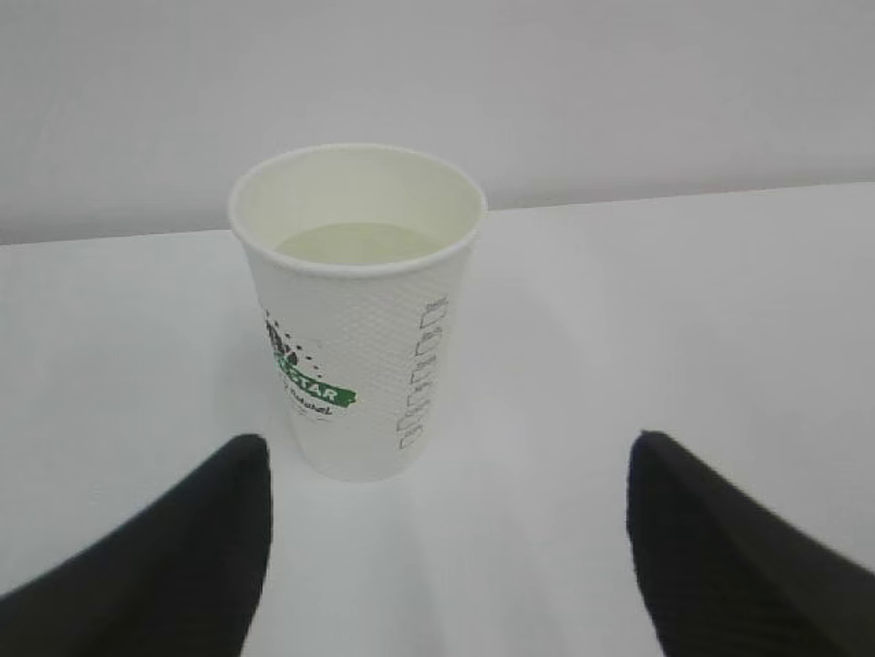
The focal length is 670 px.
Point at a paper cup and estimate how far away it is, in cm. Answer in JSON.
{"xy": [358, 308], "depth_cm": 20.6}
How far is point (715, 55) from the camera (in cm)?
44.9
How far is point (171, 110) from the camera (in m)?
0.39
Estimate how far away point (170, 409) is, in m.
0.31
